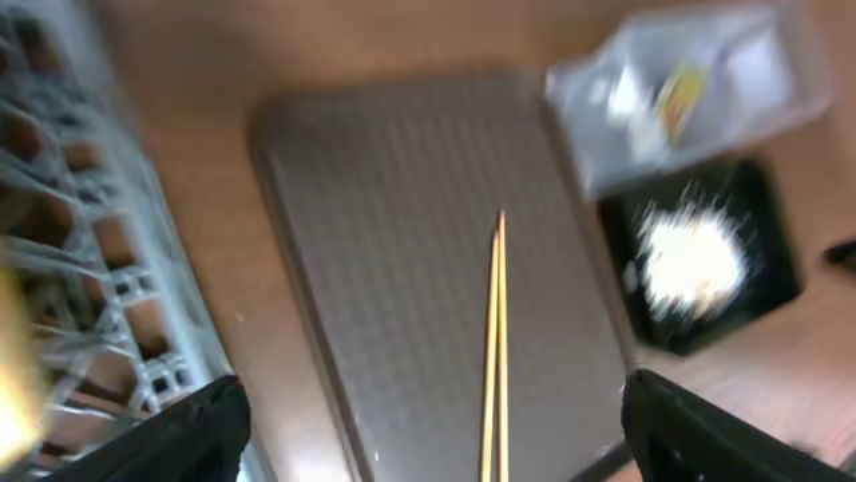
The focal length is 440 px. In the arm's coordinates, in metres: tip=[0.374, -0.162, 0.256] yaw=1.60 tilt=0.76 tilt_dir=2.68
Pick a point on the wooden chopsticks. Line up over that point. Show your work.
Wooden chopsticks: at (498, 350)
Going straight down, the gripper lands at: (284, 346)
Error right in the image ≈ 0.187 m
Error up in the image ≈ -0.002 m
Image right, in the arm's axes = (cos(yaw), sin(yaw)) = (cos(1.60), sin(1.60)) = (-0.029, 1.000)
Image up, in the arm's axes = (-sin(yaw), cos(yaw)) = (-1.000, -0.029)
Move = error right * image right + error up * image up = 0.187 * (-0.029, 1.000) + (-0.002) * (-1.000, -0.029) = (-0.003, 0.187) m
New position = tip + move = (0.374, -0.162) + (-0.003, 0.187) = (0.371, 0.025) m
Length of the move = sqrt((-0.003)^2 + 0.187^2) = 0.187 m
Lined up before the move (within 0.02 m)? 0.187 >= 0.02, so no
